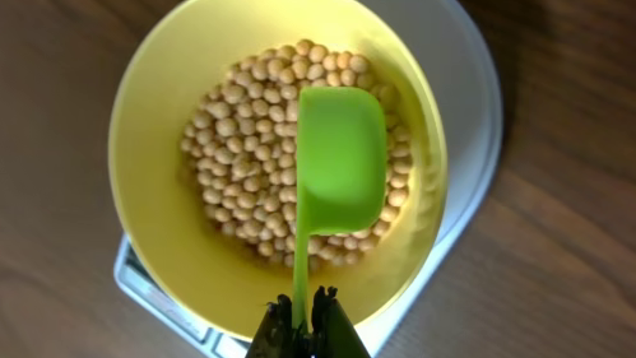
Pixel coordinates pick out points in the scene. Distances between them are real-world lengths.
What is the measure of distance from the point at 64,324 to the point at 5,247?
74 millimetres

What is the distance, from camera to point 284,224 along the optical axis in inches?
6.66

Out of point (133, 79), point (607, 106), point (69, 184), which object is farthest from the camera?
point (69, 184)

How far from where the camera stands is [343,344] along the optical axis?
6.9 cm

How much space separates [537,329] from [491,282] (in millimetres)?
28

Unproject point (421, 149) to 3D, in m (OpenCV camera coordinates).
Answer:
(0.035, -0.010, 0.146)

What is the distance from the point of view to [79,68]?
9.87 inches

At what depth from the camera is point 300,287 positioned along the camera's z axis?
0.301 feet

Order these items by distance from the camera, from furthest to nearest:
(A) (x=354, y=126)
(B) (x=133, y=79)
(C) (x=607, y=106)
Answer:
(C) (x=607, y=106) → (B) (x=133, y=79) → (A) (x=354, y=126)

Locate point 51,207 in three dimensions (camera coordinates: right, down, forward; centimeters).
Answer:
(-18.3, 1.9, 27.2)

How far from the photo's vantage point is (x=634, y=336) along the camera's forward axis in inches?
7.11

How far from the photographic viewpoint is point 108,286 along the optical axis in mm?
264

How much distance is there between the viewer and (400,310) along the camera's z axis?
0.187m

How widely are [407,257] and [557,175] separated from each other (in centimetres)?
9.4

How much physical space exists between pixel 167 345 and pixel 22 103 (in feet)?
0.624

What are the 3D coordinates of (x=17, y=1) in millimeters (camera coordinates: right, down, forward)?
(-197, -116, 260)

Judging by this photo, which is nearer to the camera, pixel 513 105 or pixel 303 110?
pixel 303 110

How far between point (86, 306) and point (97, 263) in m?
0.035

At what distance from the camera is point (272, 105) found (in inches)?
6.50

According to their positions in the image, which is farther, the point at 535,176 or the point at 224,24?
the point at 535,176

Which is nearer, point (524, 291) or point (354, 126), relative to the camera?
point (354, 126)

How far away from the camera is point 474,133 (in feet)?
0.508

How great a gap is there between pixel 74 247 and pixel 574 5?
12.15 inches
